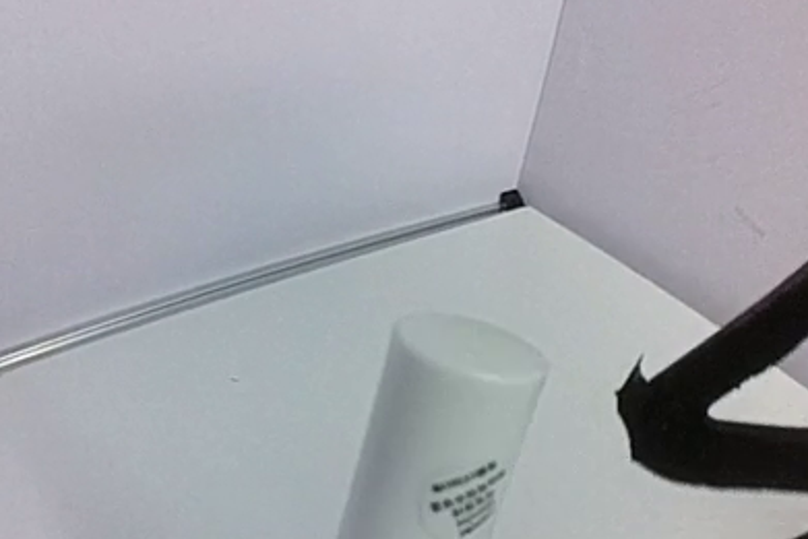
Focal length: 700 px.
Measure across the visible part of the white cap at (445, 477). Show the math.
True size ≈ 1.5 cm
Endpoints: (364, 450), (500, 495)
Size in the image = √((500 - 364)² + (495 - 450)²) = 143 px
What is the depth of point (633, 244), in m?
0.798
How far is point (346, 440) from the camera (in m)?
0.502
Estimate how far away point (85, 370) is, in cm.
51.3
